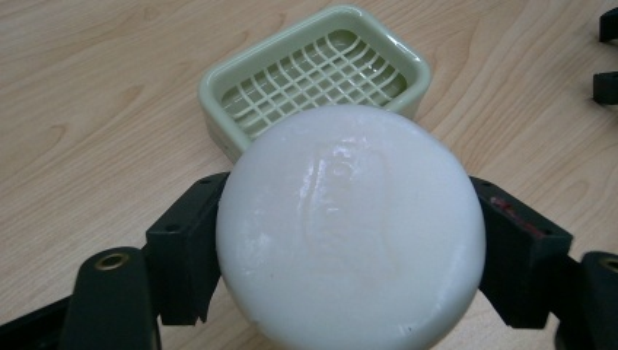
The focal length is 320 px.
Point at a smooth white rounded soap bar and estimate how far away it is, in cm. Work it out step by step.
Location: (350, 229)
Endpoints: (217, 228), (483, 228)
Apparent size = 483 - 217 = 266 px
True size ≈ 6.0 cm
Depth = focal length · true size / apparent size = 320 · 6.0 / 266 = 7.2 cm
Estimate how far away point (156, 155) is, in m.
0.186
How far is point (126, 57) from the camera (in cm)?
21.5
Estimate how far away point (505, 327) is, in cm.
15.9
